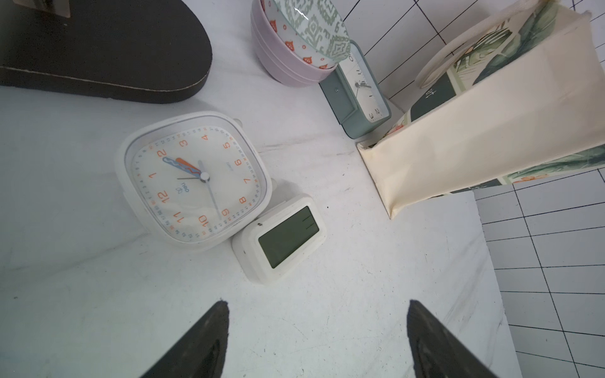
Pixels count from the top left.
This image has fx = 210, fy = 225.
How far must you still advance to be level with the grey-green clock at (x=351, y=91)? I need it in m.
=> Around 0.285 meters forward.
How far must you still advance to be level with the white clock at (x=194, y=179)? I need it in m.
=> Around 0.083 meters forward.
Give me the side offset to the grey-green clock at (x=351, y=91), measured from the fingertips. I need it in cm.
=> Best guess: 5.8 centimeters right.
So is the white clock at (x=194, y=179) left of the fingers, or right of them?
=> From what I can see, left.
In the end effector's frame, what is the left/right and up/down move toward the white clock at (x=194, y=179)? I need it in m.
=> You'd move 0.089 meters left and 0.023 meters up.
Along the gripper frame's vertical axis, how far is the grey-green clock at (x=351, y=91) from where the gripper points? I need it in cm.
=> It's 6.8 centimeters up in the gripper's frame.
